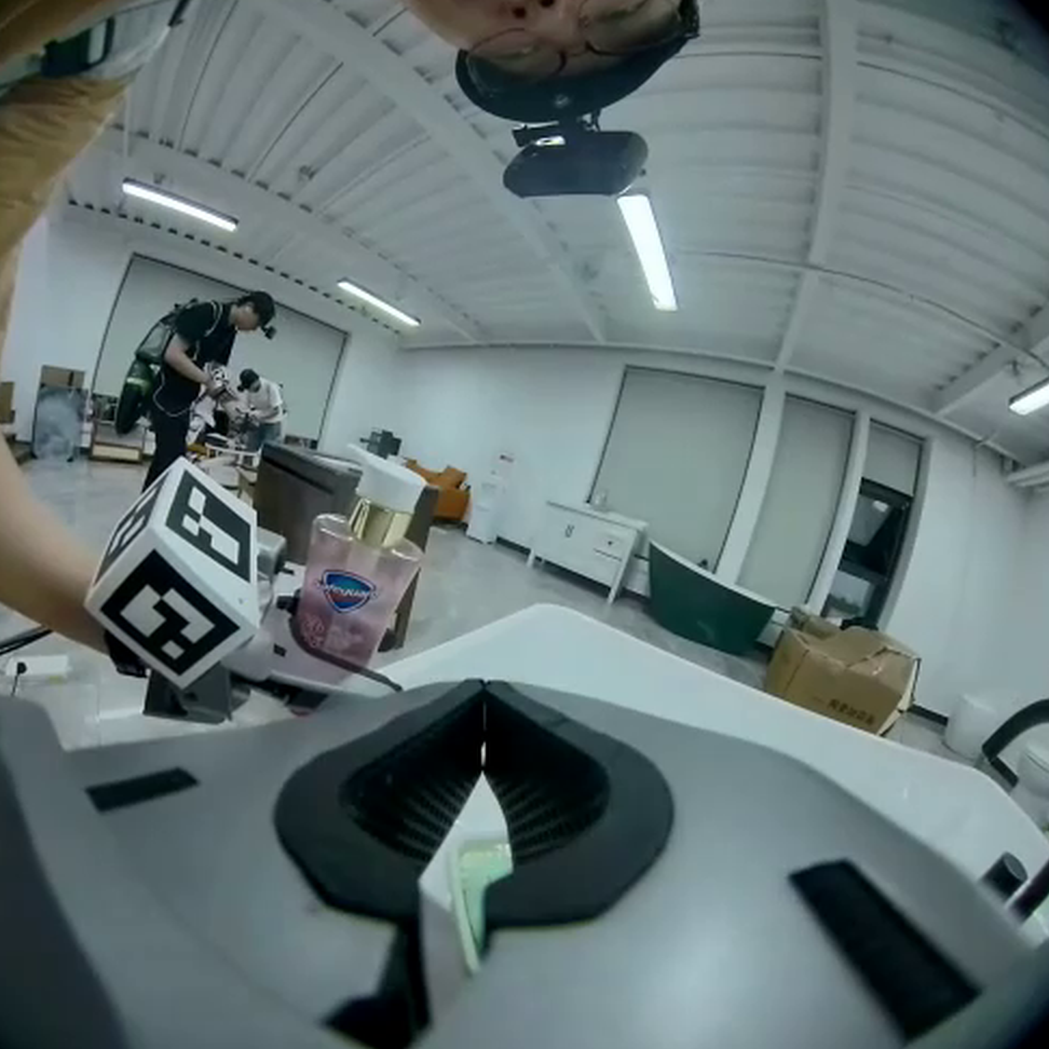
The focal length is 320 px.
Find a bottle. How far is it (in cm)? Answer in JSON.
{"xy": [363, 562], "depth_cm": 17.4}
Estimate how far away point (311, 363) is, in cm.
433.9
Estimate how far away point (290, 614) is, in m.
0.182
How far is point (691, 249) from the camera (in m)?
1.635
